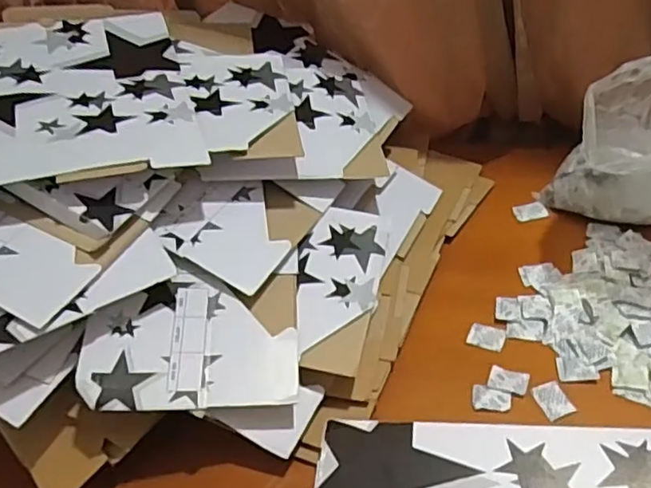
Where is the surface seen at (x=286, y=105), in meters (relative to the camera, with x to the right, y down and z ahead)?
(-0.045, -0.161, 0.716)

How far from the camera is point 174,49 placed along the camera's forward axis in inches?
30.68

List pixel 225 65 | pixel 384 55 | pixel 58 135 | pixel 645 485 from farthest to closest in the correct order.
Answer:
pixel 384 55
pixel 225 65
pixel 58 135
pixel 645 485

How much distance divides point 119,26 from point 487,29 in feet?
1.573

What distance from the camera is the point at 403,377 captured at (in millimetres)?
653

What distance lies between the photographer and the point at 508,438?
0.489 metres

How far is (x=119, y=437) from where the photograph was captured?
0.616 m

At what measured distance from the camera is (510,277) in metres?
0.732

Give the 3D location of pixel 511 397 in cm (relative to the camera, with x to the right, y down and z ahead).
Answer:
(19.1, 15.8, 61.9)

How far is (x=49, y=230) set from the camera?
616 millimetres

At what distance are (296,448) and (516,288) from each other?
0.318 metres

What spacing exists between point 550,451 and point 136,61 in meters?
0.624

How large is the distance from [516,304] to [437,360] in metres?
0.119

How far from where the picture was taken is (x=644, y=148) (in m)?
0.644

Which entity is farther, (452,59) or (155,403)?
(452,59)

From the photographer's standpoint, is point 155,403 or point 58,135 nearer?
point 155,403

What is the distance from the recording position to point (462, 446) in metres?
0.491

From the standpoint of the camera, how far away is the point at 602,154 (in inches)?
24.34

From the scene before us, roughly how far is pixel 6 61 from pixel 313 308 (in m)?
0.467

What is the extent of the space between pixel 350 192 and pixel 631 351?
14.32 inches

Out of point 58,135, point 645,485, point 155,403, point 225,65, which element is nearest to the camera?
point 645,485

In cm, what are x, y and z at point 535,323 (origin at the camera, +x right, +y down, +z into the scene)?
(23.7, 8.9, 67.6)

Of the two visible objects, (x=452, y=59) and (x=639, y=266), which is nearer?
(x=639, y=266)
